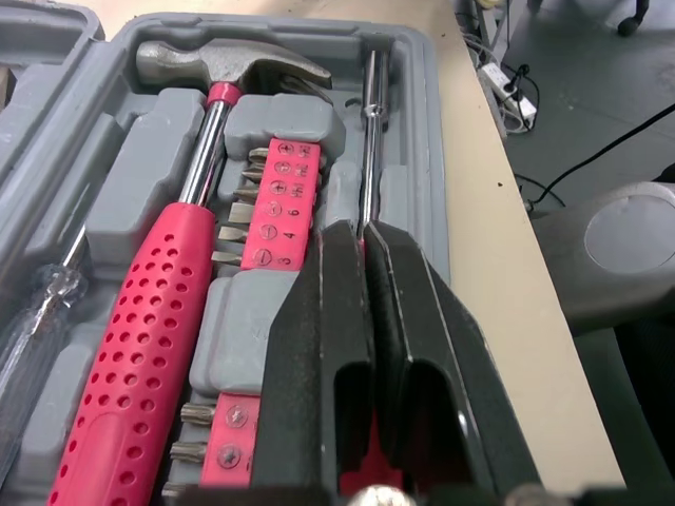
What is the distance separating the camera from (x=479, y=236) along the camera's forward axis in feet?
0.42

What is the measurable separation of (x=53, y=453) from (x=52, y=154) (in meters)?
0.09

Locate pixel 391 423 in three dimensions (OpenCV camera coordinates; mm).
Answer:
(8, 26, 63)

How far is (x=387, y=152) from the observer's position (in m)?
0.14

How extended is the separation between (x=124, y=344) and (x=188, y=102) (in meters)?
0.09

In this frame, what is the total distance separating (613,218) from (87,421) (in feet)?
1.05

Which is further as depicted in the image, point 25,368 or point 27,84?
point 27,84

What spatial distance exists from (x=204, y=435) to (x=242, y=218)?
5.9 centimetres

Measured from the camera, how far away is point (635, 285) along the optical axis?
25.8 centimetres

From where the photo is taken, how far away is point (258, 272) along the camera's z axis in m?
0.10

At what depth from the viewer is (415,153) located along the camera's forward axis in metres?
0.13

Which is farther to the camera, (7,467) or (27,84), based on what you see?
(27,84)

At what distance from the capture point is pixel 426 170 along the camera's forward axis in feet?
0.41

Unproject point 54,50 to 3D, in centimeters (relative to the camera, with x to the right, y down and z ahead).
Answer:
(-12.0, -8.6, 17.2)

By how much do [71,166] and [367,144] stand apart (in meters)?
0.09

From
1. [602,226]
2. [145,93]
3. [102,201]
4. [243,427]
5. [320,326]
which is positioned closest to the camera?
[320,326]

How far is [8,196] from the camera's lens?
0.376 ft

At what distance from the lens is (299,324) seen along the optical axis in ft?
0.21

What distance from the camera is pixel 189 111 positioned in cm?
14.0

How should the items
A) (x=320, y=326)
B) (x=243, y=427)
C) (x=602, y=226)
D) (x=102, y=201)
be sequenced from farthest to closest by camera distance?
(x=602, y=226) > (x=102, y=201) > (x=243, y=427) > (x=320, y=326)

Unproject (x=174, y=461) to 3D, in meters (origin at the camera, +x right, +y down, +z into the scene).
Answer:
(-0.036, 0.046, 0.090)

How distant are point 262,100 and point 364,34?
0.05 m

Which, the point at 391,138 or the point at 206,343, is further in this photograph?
the point at 391,138
